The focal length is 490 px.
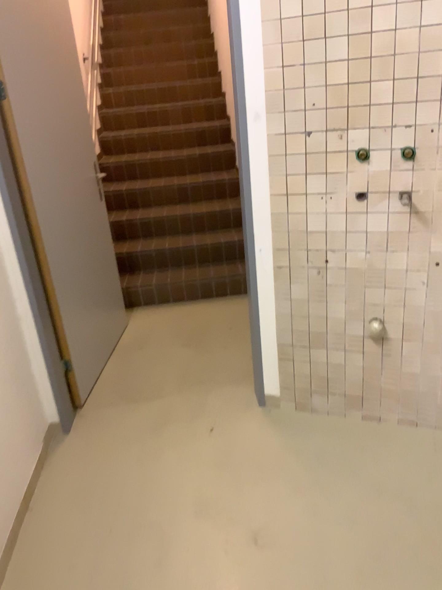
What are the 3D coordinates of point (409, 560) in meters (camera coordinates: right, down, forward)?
(0.60, 0.86, 1.56)

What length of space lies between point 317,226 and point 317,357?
23.1 inches

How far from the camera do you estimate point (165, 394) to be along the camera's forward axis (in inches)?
101

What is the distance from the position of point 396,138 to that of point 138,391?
1.74m

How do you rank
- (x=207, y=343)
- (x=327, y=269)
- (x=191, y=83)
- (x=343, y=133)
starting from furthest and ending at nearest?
(x=191, y=83) > (x=207, y=343) > (x=327, y=269) > (x=343, y=133)

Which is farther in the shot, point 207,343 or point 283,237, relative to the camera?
point 207,343

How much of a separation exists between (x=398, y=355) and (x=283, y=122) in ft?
3.35

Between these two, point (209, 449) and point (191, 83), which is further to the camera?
point (191, 83)

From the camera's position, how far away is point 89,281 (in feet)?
8.95

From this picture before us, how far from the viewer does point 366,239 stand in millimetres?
1857

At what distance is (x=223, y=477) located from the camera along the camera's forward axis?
6.49ft

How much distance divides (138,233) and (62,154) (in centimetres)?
153

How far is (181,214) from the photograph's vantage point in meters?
4.02

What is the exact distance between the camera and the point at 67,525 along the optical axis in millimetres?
1814

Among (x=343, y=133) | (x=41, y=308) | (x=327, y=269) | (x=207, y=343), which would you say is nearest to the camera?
(x=343, y=133)

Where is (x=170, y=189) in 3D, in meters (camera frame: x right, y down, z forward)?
(-0.41, -0.83, 4.11)

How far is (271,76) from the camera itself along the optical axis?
5.76ft

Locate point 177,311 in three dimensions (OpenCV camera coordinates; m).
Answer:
(-0.30, 0.16, 3.48)

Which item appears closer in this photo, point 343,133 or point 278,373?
point 343,133

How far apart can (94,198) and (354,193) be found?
167cm

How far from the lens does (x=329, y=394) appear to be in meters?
2.19

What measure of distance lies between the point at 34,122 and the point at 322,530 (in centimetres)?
199

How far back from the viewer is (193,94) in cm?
480
